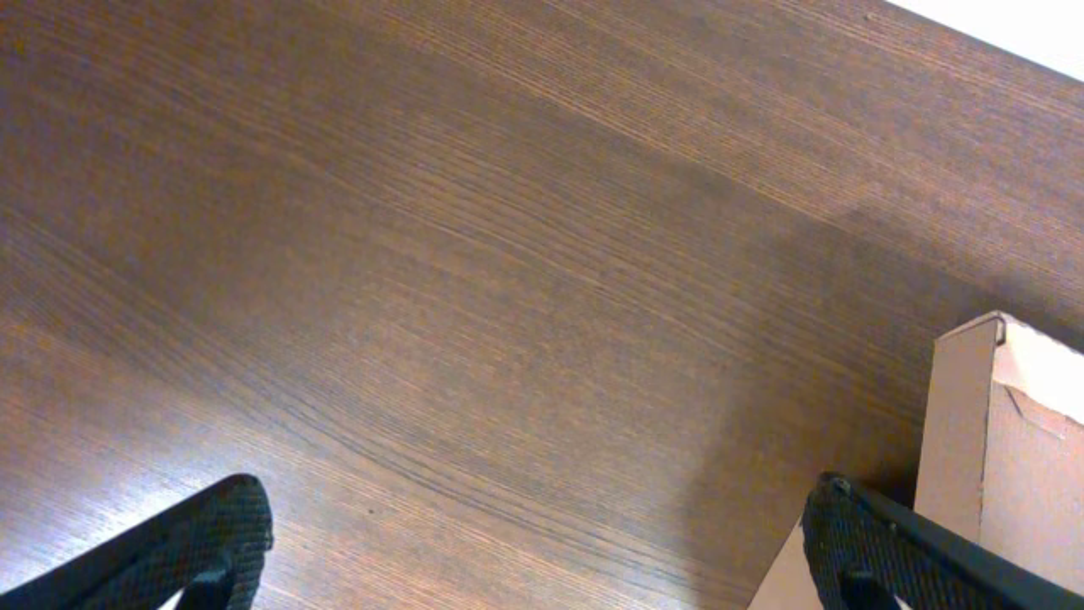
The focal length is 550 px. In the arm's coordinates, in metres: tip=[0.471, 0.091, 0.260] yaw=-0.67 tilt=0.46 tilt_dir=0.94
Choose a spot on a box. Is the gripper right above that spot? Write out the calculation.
Box: pixel (1000, 492)
Spot straight below the gripper: (549, 360)
Offset right in the image ≈ 0.239 m
Offset up in the image ≈ -0.060 m
Image right, in the arm's axes = (cos(yaw), sin(yaw)) = (cos(-0.67), sin(-0.67)) = (0.784, -0.621)
Image up, in the arm's axes = (-sin(yaw), cos(yaw)) = (0.621, 0.784)
Move = offset right × image right + offset up × image up = 0.239 × (0.784, -0.621) + (-0.060) × (0.621, 0.784) = (0.150, -0.195) m
Target = tip + move = (0.471, 0.091) + (0.150, -0.195) = (0.621, -0.104) m
Length of the move = √(0.150² + (-0.195)²) = 0.246 m
Lined up (within 0.02 m)? 0.246 ≥ 0.02, so no
